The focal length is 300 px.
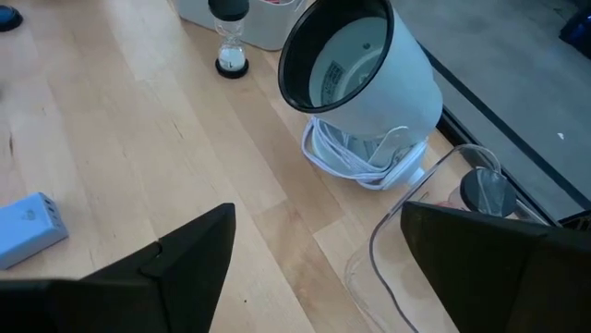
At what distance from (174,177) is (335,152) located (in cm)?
18.3

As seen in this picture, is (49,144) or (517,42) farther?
(517,42)

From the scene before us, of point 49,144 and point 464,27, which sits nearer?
point 49,144

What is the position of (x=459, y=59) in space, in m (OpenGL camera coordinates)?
(1.049, 0.672, -1.898)

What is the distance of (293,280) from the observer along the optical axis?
0.301 metres

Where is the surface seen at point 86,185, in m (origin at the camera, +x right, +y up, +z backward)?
(-0.221, -0.021, -0.318)

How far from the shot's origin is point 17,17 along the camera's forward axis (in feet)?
1.335

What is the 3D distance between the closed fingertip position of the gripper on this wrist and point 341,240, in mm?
231

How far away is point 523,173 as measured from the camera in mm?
1509

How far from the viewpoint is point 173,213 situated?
317mm

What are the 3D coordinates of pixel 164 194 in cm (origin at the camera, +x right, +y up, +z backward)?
(-14.0, -3.1, -32.5)

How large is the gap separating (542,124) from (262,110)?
196.4cm

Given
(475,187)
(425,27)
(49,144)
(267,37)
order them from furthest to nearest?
1. (425,27)
2. (267,37)
3. (49,144)
4. (475,187)

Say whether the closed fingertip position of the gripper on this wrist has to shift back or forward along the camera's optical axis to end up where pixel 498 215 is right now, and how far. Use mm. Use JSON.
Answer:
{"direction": "forward", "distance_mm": 139}

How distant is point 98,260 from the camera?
0.285 m

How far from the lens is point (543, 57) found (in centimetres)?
202.2

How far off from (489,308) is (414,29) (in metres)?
2.275

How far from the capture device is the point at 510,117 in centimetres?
169.9

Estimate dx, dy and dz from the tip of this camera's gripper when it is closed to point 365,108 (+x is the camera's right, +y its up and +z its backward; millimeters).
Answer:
(44, 62, -120)

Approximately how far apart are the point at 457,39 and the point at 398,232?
2.138 meters

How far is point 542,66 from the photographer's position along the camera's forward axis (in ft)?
6.477

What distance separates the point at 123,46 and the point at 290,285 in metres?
0.388

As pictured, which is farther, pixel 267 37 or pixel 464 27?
pixel 464 27

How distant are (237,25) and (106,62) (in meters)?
0.192

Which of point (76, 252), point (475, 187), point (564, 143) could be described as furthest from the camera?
point (564, 143)

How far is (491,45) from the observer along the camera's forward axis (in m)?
2.017

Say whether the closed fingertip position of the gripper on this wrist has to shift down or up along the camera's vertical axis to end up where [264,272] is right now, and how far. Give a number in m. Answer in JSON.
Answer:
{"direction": "down", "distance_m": 0.088}
